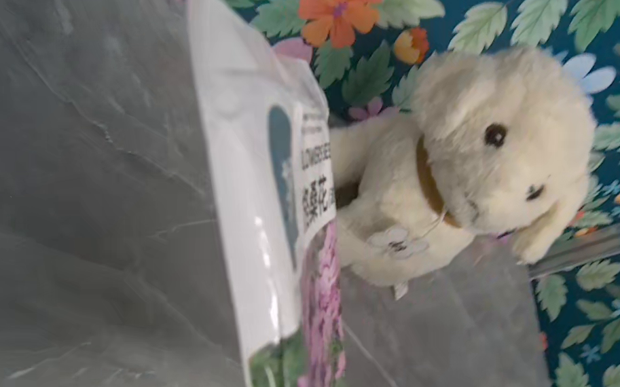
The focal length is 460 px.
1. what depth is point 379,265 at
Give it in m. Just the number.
0.404
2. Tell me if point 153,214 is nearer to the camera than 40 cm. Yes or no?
yes
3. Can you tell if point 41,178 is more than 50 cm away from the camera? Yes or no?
no
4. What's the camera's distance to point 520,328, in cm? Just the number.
68.5
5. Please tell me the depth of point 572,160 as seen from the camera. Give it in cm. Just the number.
31.1
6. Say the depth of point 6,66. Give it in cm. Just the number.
27.8
